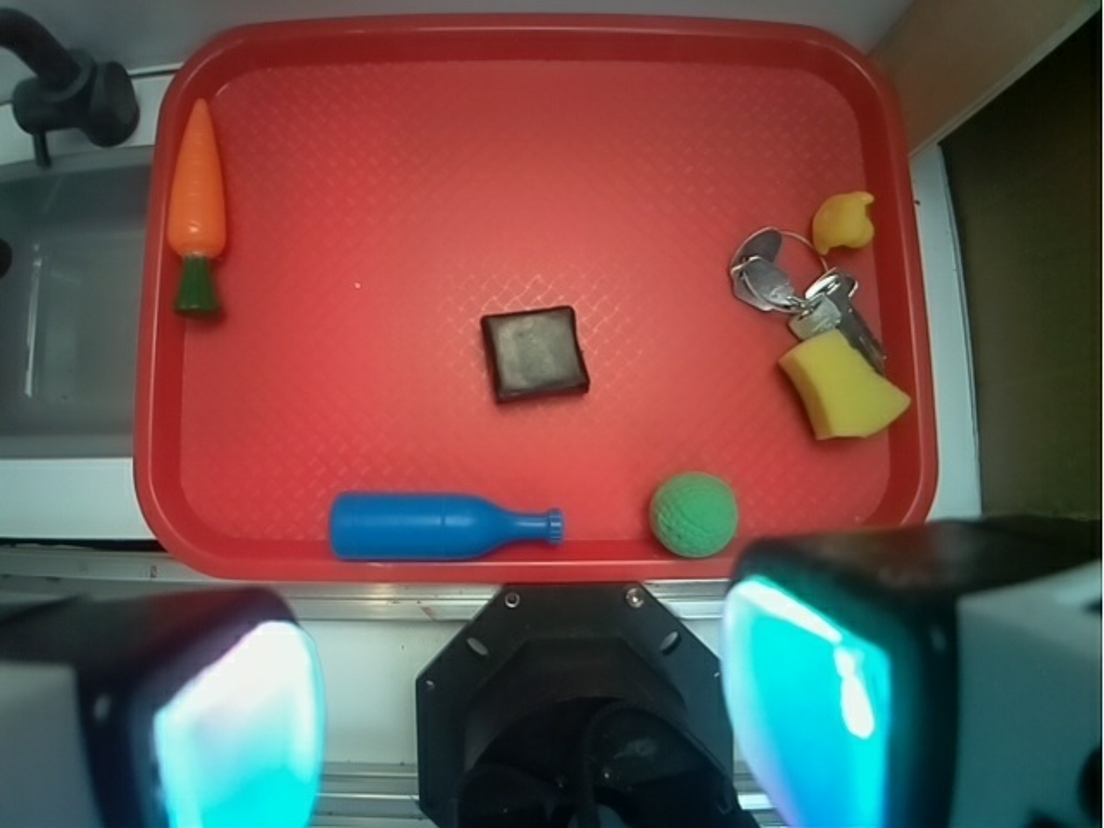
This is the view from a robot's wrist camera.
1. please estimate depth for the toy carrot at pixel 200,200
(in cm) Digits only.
28
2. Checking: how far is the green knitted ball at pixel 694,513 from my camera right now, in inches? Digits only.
11
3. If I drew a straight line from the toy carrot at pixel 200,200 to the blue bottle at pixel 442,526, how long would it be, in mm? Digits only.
206
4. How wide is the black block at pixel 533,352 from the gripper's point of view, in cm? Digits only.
4
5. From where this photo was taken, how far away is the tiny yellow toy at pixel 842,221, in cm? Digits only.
29
